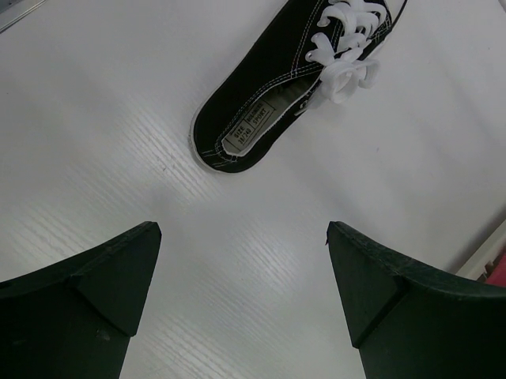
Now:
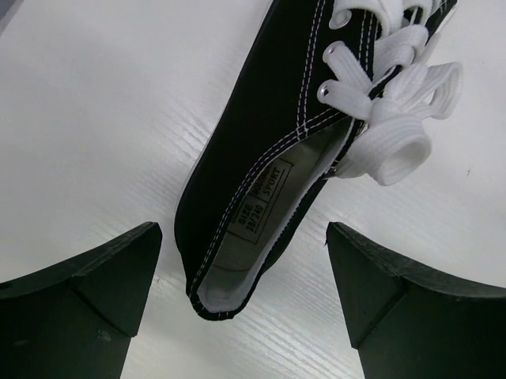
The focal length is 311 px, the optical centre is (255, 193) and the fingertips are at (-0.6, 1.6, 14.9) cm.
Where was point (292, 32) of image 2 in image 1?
[295, 24]
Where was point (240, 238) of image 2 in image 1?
[233, 146]
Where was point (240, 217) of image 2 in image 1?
[236, 133]
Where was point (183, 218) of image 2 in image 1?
[201, 122]
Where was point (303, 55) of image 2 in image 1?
[300, 36]
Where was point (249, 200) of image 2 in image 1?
[243, 123]
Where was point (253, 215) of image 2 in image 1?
[244, 134]
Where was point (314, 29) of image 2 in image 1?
[308, 25]
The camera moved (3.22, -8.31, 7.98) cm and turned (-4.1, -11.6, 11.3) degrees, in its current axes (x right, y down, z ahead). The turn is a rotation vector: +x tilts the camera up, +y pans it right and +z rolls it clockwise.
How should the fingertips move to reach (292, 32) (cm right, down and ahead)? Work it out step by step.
Same point in image 1: (295, 24)
Lens distortion: small
Without the rotation = (295, 24) rotated by (4.1, 11.6, -11.3) degrees = (325, -25)
Disparity in y = -25 − 32 = -57 px
Pixels from centre = -25 − 193 = -218 px
Depth = (focal length × move down − pixels from centre × move ahead) / disparity = (311 × (-8.31) − (-218) × 7.98) / (-57) = (-2584.41 − (-1739.64)) / (-57) = -844.77 / (-57) = 14.8 cm
Right of the camera = (x − centre x) × depth / focal length = (292 − 255) × 14.8 / 311 = 1.8 cm
Down from the camera = (y − centre y) × depth / focal length = (32 − 193) × 14.8 / 311 = -7.7 cm
From the fingertips = (right, down, depth) − fingertips = (1.8, -7.7, 14.8) − (-0.6, 1.6, 14.9) = (2.4, -9.3, -0.1) cm
If I closed now, would that point be between the fingertips? no
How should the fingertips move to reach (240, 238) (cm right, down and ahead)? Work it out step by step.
Same point in image 1: (233, 146)
Lens distortion: small
Without the rotation = (233, 146) rotated by (4.1, 11.6, -11.3) degrees = (285, 122)
Disparity in y = 122 − 238 = -116 px
Pixels from centre = 122 − 193 = -71 px
Depth = (focal length × move down − pixels from centre × move ahead) / disparity = (311 × (-8.31) − (-71) × 7.98) / (-116) = (-2584.41 − (-566.58)) / (-116) = -2017.83 / (-116) = 17.4 cm
Right of the camera = (x − centre x) × depth / focal length = (240 − 255) × 17.4 / 311 = -0.8 cm
Down from the camera = (y − centre y) × depth / focal length = (238 − 193) × 17.4 / 311 = 2.5 cm
From the fingertips = (right, down, depth) − fingertips = (-0.8, 2.5, 17.4) − (-0.6, 1.6, 14.9) = (-0.2, 0.9, 2.5) cm
If I closed now, would that point be between the fingertips? no
